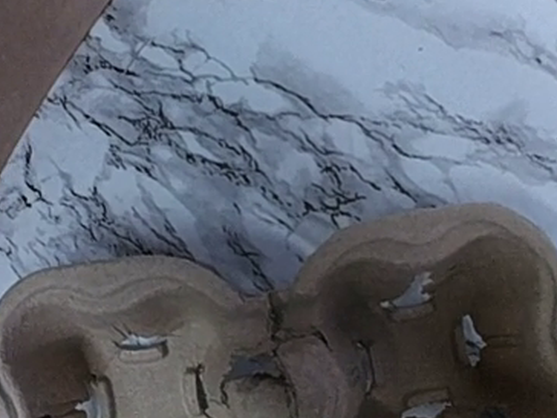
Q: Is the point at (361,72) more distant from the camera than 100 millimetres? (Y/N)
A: Y
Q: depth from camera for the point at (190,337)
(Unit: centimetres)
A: 20.4 centimetres
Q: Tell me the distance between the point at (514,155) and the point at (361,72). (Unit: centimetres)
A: 8.1 centimetres
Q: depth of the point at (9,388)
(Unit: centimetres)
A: 16.1 centimetres
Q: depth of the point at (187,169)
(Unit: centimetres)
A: 22.2 centimetres
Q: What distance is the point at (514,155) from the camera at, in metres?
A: 0.227 metres
